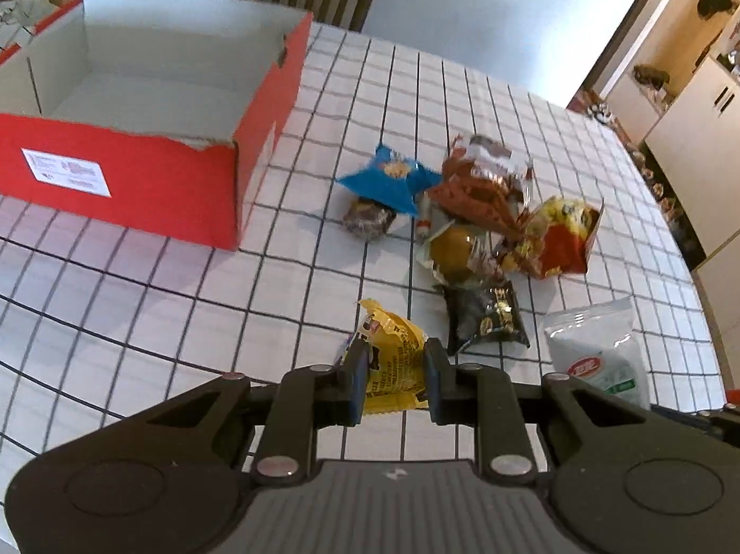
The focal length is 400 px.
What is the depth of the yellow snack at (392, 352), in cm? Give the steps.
Actual size ≈ 4.1 cm
Endpoints: (390, 312), (397, 411)
Apparent size = √((397 − 390)² + (411 − 312)²) = 99 px
Depth = focal length × actual size ÷ apparent size = 400 × 4.1 ÷ 99 = 16.6 cm
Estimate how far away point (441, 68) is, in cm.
53.4
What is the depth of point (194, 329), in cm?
23.1
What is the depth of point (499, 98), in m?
0.537
